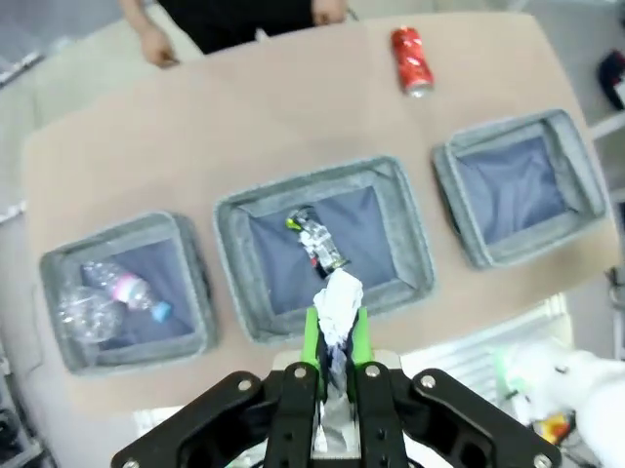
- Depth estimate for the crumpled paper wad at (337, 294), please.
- 132 mm
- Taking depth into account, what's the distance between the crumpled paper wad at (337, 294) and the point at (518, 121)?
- 557 mm
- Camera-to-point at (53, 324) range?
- 466 mm
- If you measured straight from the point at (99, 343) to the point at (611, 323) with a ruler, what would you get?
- 2236 mm
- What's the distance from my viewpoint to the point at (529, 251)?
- 506 mm
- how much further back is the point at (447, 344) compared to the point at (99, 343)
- 151 mm
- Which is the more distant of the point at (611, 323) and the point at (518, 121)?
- the point at (611, 323)
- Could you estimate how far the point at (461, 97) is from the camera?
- 578 mm
